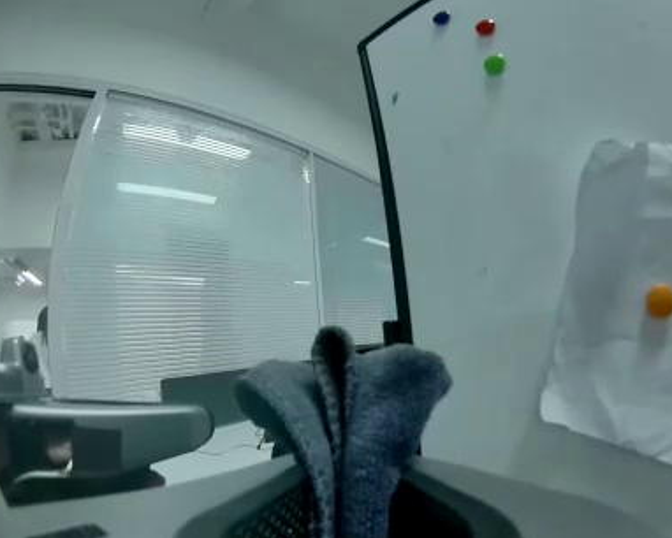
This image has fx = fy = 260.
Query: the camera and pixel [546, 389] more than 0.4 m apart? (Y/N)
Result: N
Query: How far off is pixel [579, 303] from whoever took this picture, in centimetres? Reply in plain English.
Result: Pixel [579, 303] is at a depth of 19.7 cm.
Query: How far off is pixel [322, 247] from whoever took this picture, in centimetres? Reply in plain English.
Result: Pixel [322, 247] is at a depth of 171.9 cm.
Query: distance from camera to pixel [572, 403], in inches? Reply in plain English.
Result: The depth of pixel [572, 403] is 7.0 in.
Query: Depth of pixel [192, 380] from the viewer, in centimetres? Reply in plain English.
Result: The distance between the lens and pixel [192, 380] is 100.0 cm.
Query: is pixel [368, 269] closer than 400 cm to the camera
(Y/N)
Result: Y
